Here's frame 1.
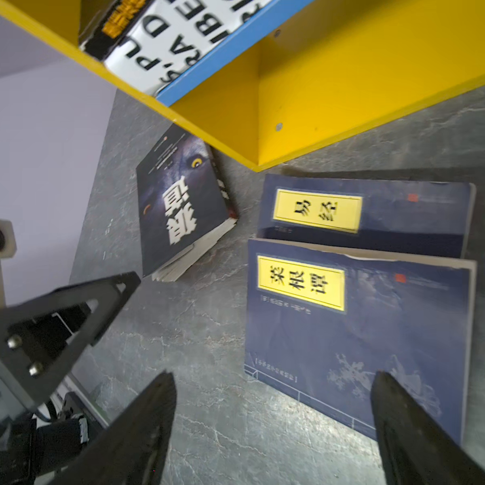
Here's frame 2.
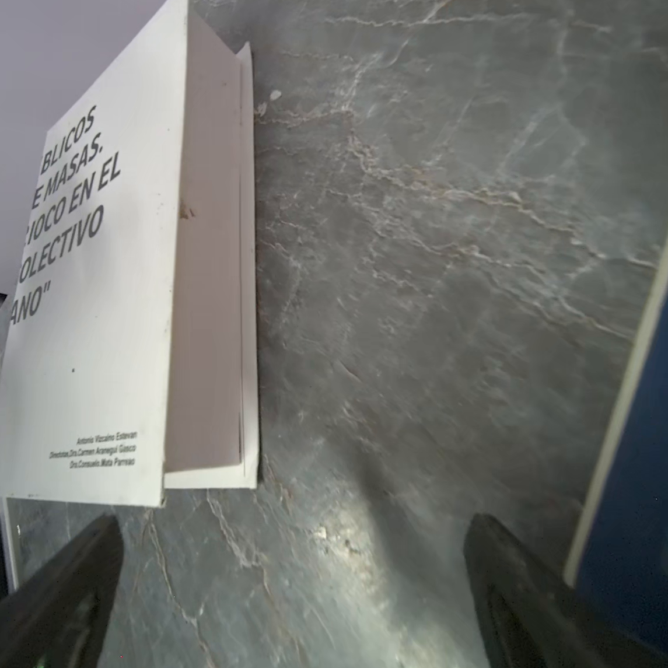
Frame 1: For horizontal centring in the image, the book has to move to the left.
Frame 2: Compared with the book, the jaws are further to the right in the image.
